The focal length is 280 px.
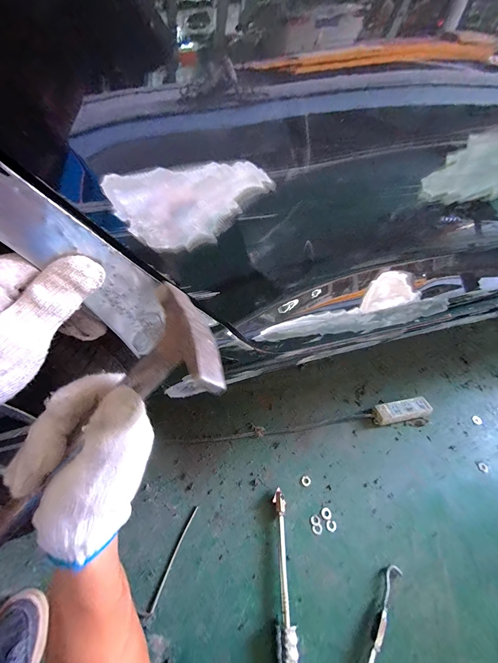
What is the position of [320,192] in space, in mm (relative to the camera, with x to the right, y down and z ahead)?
(53, -104, 208)

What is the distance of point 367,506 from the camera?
2.349ft

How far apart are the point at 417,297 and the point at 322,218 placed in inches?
7.86

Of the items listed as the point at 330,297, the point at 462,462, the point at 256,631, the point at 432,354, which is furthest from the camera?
the point at 432,354

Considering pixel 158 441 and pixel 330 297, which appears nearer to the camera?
pixel 330 297

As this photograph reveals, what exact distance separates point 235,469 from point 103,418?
64.0cm

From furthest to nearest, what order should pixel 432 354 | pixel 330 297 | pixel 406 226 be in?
1. pixel 432 354
2. pixel 330 297
3. pixel 406 226

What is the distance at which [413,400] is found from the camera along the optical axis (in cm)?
86.9

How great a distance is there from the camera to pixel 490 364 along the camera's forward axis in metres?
1.00

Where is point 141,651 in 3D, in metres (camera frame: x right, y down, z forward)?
(-0.093, 0.275, 0.240)

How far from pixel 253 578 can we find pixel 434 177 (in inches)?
30.04

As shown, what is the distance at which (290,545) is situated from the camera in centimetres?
64.0

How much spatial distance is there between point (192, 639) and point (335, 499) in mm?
406

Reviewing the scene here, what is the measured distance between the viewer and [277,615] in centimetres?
55.1

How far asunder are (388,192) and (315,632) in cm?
79.4

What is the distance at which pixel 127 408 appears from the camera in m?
0.17

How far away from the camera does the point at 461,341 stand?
3.370 ft

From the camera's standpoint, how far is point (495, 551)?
0.69 meters

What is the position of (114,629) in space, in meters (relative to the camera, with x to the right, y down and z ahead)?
(-0.105, 0.232, 0.218)

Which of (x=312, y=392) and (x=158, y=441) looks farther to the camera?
(x=312, y=392)

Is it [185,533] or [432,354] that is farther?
[432,354]

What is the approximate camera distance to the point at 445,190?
24.2cm

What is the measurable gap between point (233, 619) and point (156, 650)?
146mm
